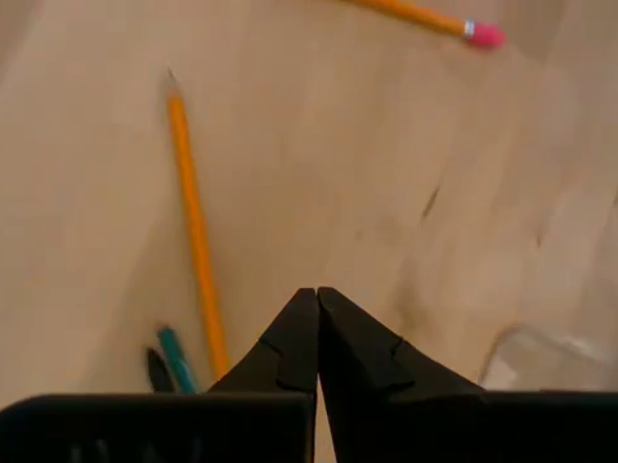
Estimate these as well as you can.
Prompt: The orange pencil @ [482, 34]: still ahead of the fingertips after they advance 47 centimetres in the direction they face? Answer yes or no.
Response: No

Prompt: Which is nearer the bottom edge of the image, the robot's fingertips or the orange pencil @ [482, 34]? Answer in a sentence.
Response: The robot's fingertips are nearer the bottom of the image than the orange pencil @ [482, 34].

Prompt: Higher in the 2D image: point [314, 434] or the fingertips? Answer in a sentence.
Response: The fingertips are higher in the 2D image.

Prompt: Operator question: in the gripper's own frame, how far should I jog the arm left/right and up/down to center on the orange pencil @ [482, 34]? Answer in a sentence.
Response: Aligning the claw with the orange pencil @ [482, 34] in the end effector's frame takes 5 inches right and 3 inches up.

